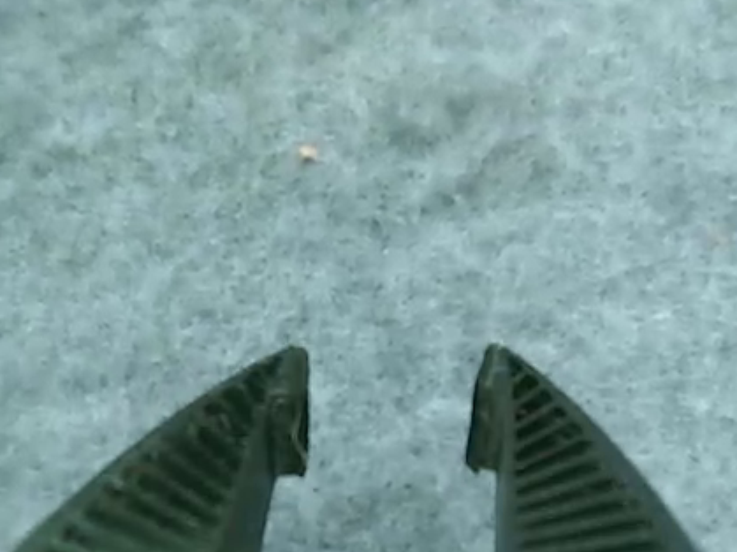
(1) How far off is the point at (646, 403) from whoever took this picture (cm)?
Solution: 13.9
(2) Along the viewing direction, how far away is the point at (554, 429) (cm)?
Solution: 10.4
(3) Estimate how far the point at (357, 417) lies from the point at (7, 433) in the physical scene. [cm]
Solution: 6.0
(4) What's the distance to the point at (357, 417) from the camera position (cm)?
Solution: 13.9
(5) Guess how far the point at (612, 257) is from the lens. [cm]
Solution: 14.0
